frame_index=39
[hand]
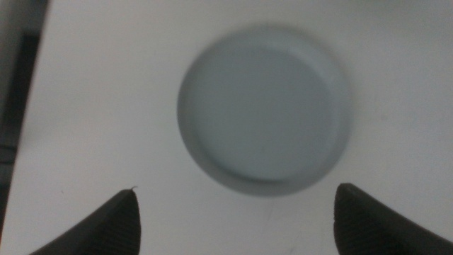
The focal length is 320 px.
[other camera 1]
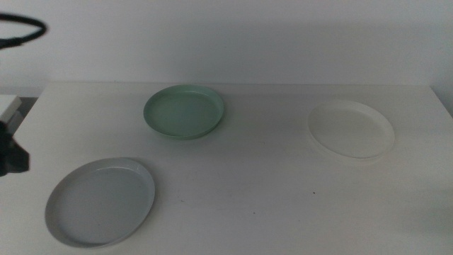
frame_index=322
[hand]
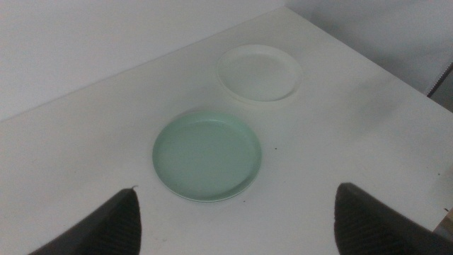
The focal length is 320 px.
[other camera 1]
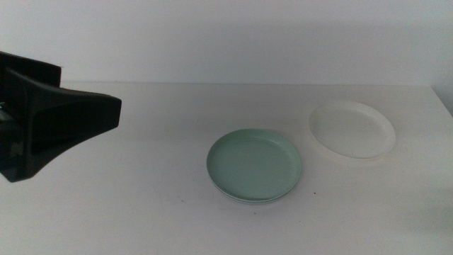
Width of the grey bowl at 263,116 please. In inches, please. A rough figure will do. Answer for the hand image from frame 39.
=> 7
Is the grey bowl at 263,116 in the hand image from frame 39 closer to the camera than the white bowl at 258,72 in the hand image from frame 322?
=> yes
